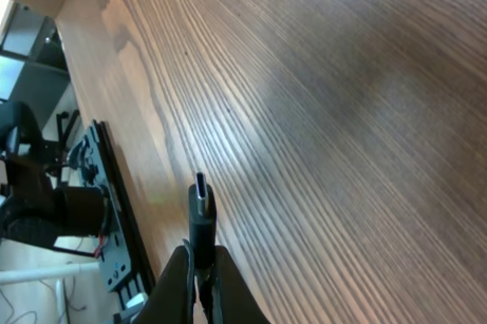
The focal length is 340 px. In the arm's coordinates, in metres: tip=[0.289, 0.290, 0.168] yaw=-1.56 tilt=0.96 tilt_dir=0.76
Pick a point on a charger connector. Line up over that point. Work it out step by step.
Charger connector: at (201, 207)
Where the gripper would land: (397, 233)
Offset right in the picture ≈ 0.005 m, ignoring height (the point only appears left of the landing spot because of the viewpoint)
Offset up in the picture ≈ 0.015 m
Picture right, in the arm's axes = (cos(yaw), sin(yaw)) = (cos(-1.56), sin(-1.56)) = (0.011, -1.000)
Picture up, in the arm's axes = (-sin(yaw), cos(yaw)) = (1.000, 0.011)
Move = offset right × picture right + offset up × picture up = 0.005 × (0.011, -1.000) + 0.015 × (1.000, 0.011) = (0.015, -0.005) m
Target = tip + move = (0.289, 0.290) + (0.015, -0.005) = (0.304, 0.285) m
Distance to move = √(0.015² + (-0.005)²) = 0.016 m
Lined up to begin with (within 0.02 m)? 0.016 < 0.02, so yes
